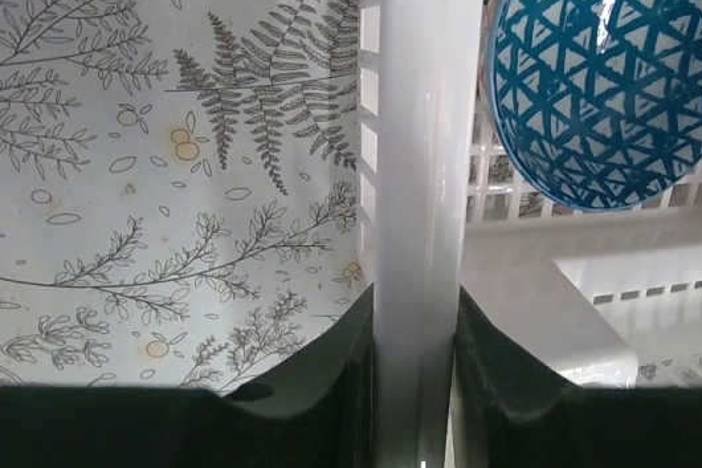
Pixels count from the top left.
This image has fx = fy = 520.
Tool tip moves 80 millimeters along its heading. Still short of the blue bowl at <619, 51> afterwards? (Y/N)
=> Y.
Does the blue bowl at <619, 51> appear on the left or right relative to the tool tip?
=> I'm going with right.
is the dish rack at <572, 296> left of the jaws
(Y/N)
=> N.
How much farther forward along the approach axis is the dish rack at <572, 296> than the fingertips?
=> Close to 36 millimeters.
